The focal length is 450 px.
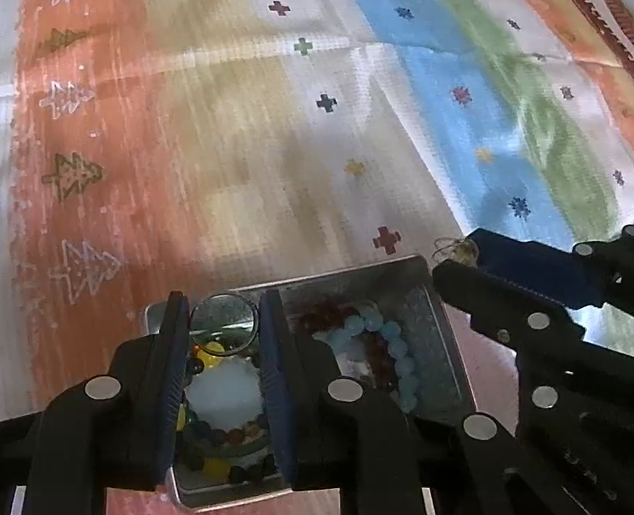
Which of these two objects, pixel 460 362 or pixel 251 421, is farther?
pixel 251 421

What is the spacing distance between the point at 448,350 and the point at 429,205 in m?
0.13

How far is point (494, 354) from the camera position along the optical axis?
271mm

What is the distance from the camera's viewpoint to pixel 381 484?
60mm

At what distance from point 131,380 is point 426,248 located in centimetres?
24.9

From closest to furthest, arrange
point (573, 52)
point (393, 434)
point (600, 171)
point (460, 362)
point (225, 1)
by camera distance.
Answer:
point (393, 434)
point (460, 362)
point (225, 1)
point (600, 171)
point (573, 52)

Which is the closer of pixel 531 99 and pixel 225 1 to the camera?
pixel 225 1

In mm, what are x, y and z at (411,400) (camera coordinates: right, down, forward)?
(57, 83, 246)

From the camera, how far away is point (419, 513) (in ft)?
0.18

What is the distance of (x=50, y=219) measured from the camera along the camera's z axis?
9.20 inches

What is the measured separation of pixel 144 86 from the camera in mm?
291

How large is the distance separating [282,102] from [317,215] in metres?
0.09

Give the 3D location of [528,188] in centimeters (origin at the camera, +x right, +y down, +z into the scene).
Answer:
(19.1, -5.4, 36.4)

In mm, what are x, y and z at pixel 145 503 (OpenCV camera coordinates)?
(-81, 132, 196)

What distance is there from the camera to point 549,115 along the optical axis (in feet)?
1.38

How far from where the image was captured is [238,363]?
0.779 ft

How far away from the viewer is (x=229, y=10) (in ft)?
1.11

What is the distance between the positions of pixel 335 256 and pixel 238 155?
0.09 meters

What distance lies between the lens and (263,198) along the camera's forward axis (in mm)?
287

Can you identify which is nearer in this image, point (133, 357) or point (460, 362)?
point (133, 357)

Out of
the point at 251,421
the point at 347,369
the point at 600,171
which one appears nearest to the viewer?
the point at 251,421

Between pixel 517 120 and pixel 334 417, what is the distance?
40.5 centimetres

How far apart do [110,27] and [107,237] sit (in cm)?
19.0
